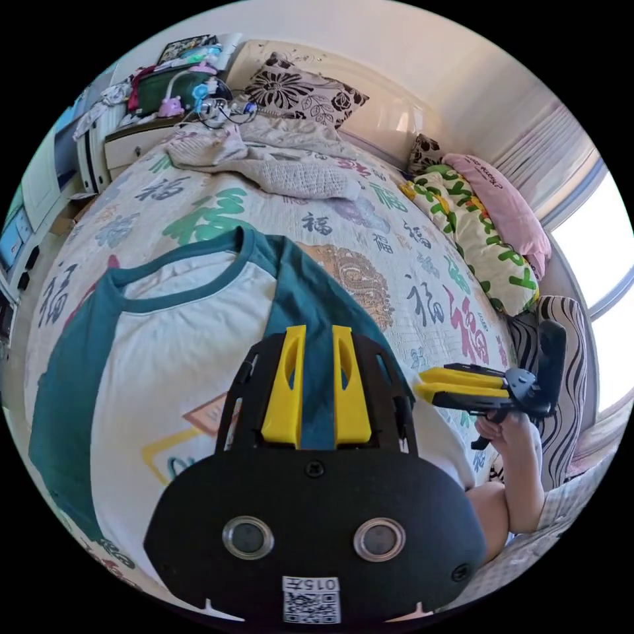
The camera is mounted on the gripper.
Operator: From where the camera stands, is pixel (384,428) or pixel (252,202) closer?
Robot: pixel (384,428)
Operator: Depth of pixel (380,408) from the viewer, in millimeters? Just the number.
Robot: 69
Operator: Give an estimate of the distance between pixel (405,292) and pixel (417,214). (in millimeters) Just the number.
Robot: 588
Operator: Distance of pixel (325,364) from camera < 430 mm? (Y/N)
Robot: Y
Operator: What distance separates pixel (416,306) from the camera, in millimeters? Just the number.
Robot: 388
